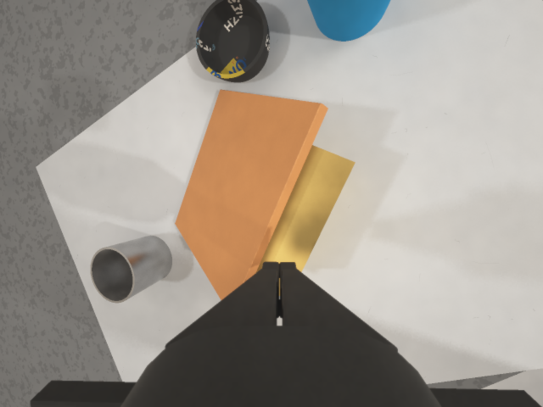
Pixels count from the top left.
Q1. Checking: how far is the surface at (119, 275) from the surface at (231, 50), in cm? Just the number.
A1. 25.7

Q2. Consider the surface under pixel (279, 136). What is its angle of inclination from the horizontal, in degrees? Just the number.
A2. 33

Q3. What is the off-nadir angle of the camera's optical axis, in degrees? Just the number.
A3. 17

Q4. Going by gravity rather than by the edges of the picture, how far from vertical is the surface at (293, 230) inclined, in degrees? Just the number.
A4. 90

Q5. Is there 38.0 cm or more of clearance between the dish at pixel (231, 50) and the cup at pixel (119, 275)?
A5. no

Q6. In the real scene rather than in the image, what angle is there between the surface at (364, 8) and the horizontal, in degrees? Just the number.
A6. 82

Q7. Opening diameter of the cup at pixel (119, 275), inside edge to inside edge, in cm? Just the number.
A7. 5.1

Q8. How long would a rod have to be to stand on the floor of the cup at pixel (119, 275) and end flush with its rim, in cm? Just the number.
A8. 4.8

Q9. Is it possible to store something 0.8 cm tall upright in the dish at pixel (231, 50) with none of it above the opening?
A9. yes

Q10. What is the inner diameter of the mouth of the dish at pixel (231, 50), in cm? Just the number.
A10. 6.0

